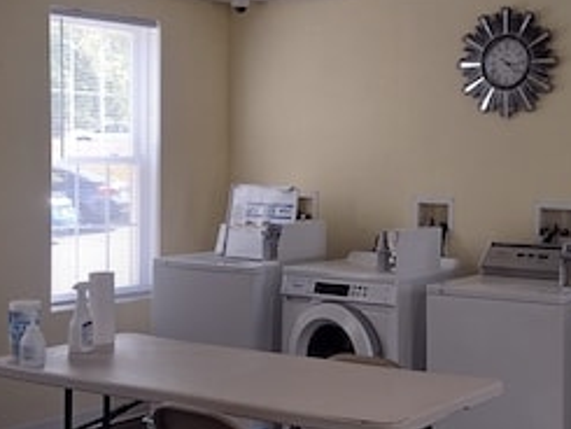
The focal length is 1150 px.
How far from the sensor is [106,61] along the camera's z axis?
6.25 meters

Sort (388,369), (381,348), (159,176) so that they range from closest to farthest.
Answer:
1. (388,369)
2. (381,348)
3. (159,176)

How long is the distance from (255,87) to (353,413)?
382 cm

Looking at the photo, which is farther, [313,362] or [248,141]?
[248,141]

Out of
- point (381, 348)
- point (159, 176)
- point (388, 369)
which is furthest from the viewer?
point (159, 176)

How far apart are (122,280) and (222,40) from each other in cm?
153

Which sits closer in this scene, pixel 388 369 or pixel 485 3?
pixel 388 369

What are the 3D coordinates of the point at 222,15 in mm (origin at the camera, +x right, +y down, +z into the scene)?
(-366, -1171, 6783)

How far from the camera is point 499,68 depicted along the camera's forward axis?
5.67 metres

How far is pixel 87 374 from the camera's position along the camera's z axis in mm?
3812

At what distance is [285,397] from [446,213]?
2.75 meters

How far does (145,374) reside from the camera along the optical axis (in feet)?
12.4

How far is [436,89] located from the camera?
234 inches

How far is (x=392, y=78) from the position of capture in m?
6.14

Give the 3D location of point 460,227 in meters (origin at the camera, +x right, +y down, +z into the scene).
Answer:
(0.91, 0.07, 5.91)

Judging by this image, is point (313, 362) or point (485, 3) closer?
point (313, 362)

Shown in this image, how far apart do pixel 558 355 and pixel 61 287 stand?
2.68 metres

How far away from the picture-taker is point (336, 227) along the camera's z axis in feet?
21.1

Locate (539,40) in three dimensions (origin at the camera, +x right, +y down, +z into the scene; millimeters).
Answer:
(1235, -845, 5495)

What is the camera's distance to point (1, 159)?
223 inches

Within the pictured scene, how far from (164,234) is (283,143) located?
854 millimetres

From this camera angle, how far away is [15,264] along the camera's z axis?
226 inches

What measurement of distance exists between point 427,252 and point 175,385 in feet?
7.32
